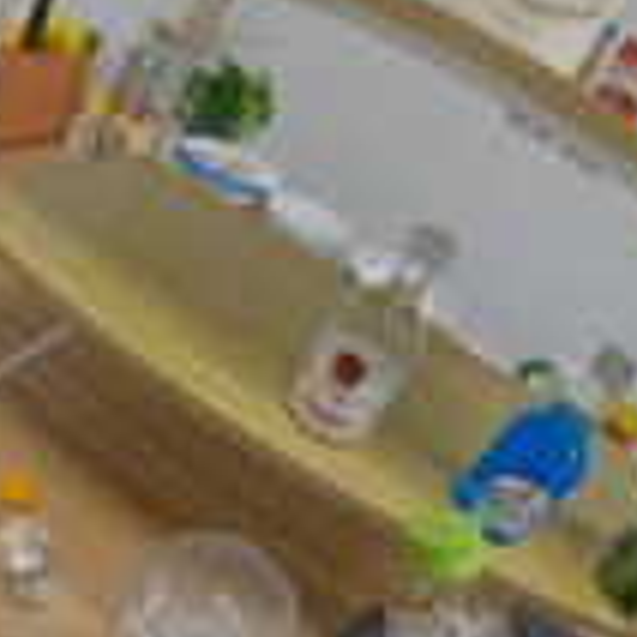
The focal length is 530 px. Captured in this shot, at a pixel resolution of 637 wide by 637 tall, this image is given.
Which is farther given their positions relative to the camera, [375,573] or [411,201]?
[411,201]

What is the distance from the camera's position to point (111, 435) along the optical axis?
368 millimetres

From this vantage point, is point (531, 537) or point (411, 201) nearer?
point (531, 537)

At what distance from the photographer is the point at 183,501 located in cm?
34.9

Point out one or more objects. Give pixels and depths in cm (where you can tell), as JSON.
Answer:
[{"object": "orange cap", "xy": [15, 489], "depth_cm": 19.8}, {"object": "empty clear glass cup", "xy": [213, 609]}, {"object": "green cap", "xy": [441, 549], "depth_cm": 8.7}, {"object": "blue bottle", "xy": [531, 459], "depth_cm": 18.8}, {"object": "small plant", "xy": [225, 93], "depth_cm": 134.4}, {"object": "red label", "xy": [363, 357], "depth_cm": 19.7}]

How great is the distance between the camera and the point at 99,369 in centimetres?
41.7

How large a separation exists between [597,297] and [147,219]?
1.900 metres

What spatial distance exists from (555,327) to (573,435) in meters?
1.913

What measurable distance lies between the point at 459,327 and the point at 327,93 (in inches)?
42.61

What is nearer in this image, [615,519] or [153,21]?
[615,519]

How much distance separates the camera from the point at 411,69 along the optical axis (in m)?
1.793

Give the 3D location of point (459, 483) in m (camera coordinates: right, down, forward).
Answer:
(0.061, 0.074, 0.220)

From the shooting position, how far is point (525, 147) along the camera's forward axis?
5.706 feet

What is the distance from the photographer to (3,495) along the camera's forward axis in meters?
0.193

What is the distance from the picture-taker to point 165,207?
1.117 ft

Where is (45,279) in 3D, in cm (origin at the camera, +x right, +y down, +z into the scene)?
(-13.3, -2.0, 22.6)

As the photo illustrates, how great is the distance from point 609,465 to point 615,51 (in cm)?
178.3

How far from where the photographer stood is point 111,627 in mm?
247
